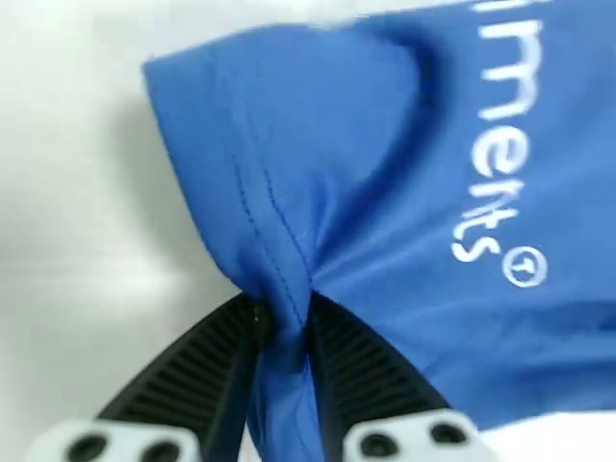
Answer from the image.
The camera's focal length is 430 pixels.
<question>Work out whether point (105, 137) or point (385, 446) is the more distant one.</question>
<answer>point (105, 137)</answer>
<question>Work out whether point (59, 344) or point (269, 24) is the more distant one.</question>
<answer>point (59, 344)</answer>
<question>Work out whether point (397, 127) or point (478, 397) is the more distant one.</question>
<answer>point (478, 397)</answer>
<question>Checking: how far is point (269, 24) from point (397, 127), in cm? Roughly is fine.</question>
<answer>4 cm</answer>
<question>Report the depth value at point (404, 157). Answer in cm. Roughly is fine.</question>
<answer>13 cm</answer>
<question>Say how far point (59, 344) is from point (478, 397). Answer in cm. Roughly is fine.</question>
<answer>16 cm</answer>
